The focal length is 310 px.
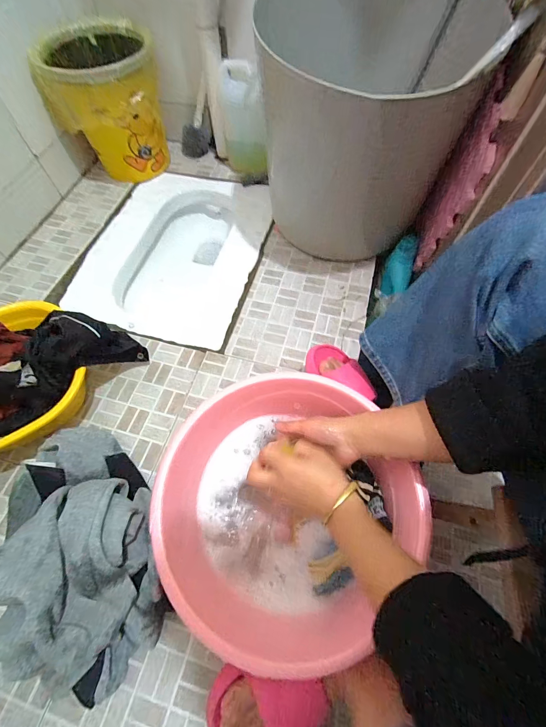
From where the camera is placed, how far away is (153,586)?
39.6 centimetres

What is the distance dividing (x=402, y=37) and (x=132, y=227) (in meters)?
0.701

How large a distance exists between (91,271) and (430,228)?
29.79 inches

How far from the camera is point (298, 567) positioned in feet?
1.459

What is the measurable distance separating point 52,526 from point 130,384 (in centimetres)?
28.5

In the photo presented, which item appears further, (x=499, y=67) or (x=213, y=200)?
(x=213, y=200)

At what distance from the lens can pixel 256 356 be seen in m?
0.631

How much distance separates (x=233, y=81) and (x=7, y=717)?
3.724 ft

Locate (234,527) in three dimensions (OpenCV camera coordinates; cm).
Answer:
(-5.9, 25.1, 47.7)

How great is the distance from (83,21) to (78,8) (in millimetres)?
49

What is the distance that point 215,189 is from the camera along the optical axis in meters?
0.853

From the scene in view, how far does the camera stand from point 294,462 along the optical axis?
1.252 ft

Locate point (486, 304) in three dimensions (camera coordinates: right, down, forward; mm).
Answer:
(214, -59, 312)

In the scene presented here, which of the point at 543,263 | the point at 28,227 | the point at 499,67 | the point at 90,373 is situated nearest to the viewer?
the point at 543,263

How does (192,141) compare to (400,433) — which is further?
(192,141)

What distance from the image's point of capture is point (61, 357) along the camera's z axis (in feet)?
1.617

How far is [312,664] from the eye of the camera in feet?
1.039

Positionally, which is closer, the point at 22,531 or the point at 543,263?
the point at 543,263

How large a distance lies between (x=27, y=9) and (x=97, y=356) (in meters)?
0.855

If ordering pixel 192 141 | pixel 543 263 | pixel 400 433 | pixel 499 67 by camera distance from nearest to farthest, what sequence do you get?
pixel 543 263 < pixel 400 433 < pixel 499 67 < pixel 192 141

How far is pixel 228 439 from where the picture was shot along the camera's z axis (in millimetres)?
527

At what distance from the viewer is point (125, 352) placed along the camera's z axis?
21.72 inches

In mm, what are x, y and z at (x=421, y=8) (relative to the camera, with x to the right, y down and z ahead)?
(277, -662, 581)
